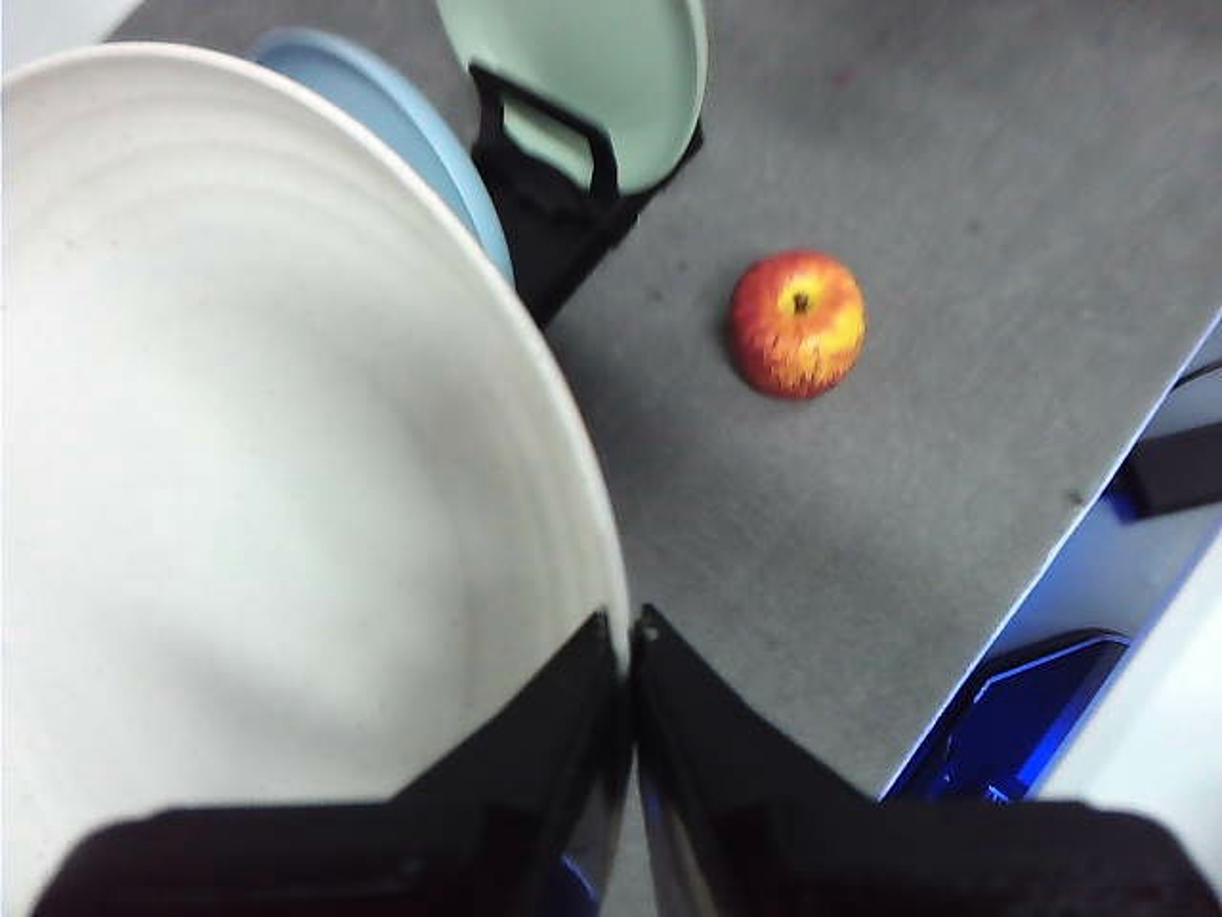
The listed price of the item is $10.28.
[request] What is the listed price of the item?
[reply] The listed price of the item is $10.28.
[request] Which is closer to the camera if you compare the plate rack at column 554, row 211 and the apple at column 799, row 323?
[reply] apple
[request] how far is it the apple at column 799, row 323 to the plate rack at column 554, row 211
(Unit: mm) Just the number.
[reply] 178
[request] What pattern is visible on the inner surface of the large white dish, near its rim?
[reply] Concentric ridges
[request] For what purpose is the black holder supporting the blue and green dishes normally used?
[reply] It is normally used to hold plates or dishes upright.
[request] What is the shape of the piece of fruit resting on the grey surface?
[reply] Roughly spherical
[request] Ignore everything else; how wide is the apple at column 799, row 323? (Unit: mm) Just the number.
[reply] 69
